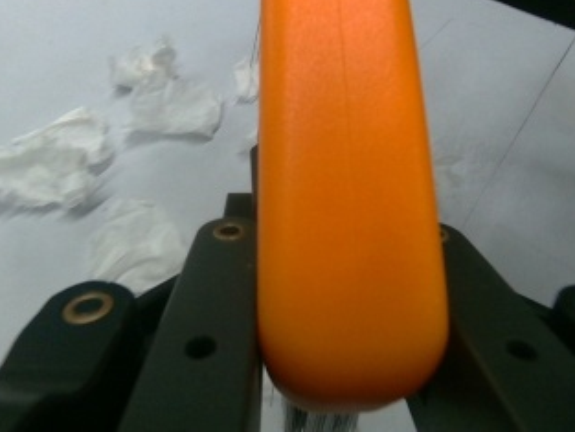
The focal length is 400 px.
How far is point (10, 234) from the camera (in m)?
0.19
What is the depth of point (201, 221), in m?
0.20
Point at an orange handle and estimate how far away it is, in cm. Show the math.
Pixel: (353, 302)
Edge pixels: (259, 201), (434, 201)
Apparent size = 434 − 259 = 175 px
Real size ≈ 2.9 cm
Depth = focal length × real size / apparent size = 400 × 2.9 / 175 = 6.6 cm
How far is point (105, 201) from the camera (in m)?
0.20
